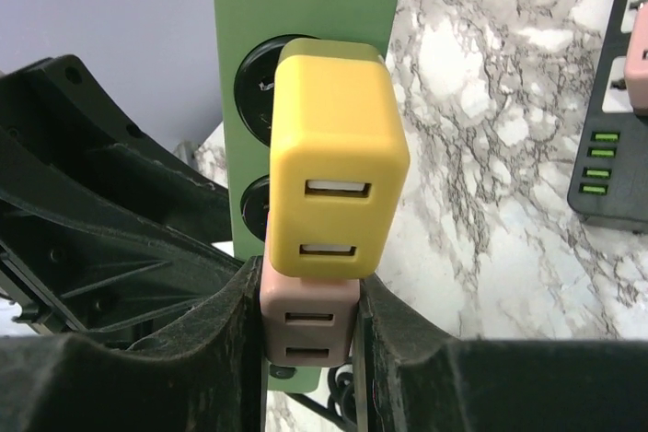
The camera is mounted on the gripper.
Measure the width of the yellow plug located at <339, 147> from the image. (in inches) 1 inch.
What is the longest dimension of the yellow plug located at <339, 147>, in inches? 2 inches.
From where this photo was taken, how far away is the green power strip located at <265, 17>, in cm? 10 centimeters.
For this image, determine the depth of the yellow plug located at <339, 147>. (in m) 0.07 meters.
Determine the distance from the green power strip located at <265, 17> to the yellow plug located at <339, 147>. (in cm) 5 centimeters.
